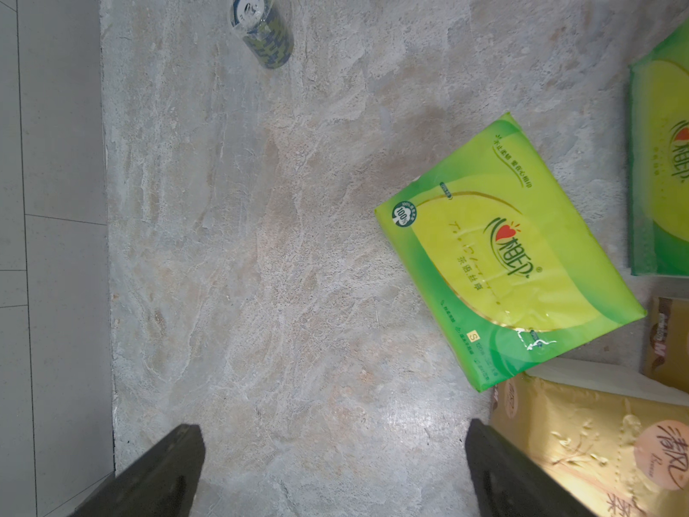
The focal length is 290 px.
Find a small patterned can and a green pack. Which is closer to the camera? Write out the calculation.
Small patterned can: pixel (259, 26), depth: about 23.3 cm
Green pack: pixel (523, 289), depth: about 16.4 cm
Depths: 16.4 < 23.3
Closer to the camera: green pack
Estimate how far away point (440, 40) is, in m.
0.236
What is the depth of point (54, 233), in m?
0.336
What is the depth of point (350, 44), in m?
0.257
